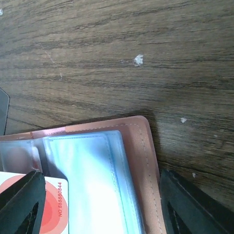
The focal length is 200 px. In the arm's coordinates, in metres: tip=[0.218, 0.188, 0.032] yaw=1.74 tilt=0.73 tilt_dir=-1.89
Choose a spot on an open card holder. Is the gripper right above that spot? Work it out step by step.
Open card holder: at (139, 136)
Where the gripper would land: (116, 174)
Error right in the image ≈ 0.011 m
Error up in the image ≈ 0.021 m
Image right, in the arm's axes = (cos(yaw), sin(yaw)) = (cos(1.74), sin(1.74)) = (-0.168, 0.986)
Image up, in the arm's axes = (-sin(yaw), cos(yaw)) = (-0.986, -0.168)
Move = error right × image right + error up × image up = 0.011 × (-0.168, 0.986) + 0.021 × (-0.986, -0.168) = (-0.023, 0.007) m
Target = tip + move = (0.218, 0.188) + (-0.023, 0.007) = (0.195, 0.195) m
Length of the move = √((-0.023)² + 0.007²) = 0.024 m
Lined up (within 0.02 m)? 0.024 ≥ 0.02, so no
